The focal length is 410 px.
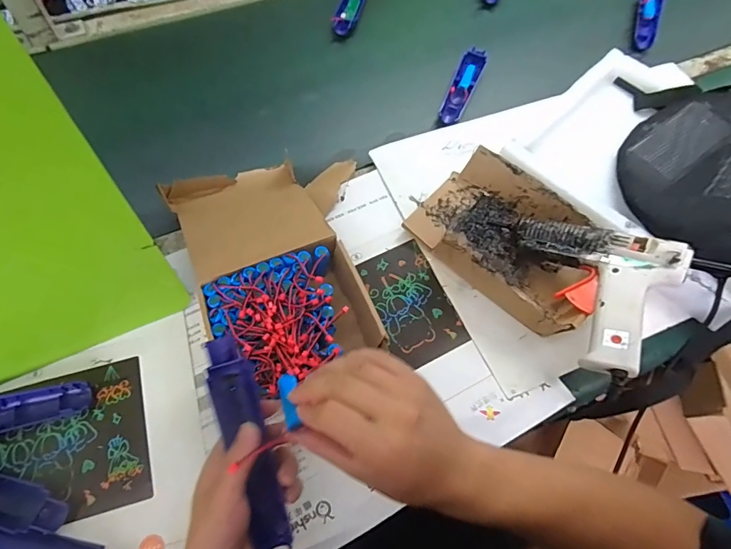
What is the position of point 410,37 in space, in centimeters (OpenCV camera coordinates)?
(7.1, -39.0, 71.4)

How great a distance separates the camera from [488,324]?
1.601 feet

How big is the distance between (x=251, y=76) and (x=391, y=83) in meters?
0.225

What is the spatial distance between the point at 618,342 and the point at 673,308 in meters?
0.178

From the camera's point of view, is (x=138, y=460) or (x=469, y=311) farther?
(x=469, y=311)

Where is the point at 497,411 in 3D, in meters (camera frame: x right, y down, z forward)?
(0.138, 0.147, 0.440)

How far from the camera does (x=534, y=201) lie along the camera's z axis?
549 mm

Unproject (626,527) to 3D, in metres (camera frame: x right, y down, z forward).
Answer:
(0.168, 0.165, 0.272)

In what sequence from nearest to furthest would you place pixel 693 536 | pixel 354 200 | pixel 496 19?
pixel 693 536 → pixel 354 200 → pixel 496 19

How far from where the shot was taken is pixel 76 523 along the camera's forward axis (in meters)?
0.338

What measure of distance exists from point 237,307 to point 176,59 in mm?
410

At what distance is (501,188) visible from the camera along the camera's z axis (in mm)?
561

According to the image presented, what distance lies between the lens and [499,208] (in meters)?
0.563

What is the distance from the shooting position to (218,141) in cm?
58.5

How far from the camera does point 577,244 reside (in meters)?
0.481

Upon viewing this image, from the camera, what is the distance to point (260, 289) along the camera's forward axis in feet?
1.367

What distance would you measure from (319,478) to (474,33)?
724 mm

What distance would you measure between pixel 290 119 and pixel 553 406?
0.521 m

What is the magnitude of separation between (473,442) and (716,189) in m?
0.483

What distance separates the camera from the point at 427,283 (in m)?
0.507

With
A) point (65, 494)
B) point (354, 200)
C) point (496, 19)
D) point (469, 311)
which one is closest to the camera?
point (65, 494)

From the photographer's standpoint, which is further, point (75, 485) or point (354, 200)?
point (354, 200)
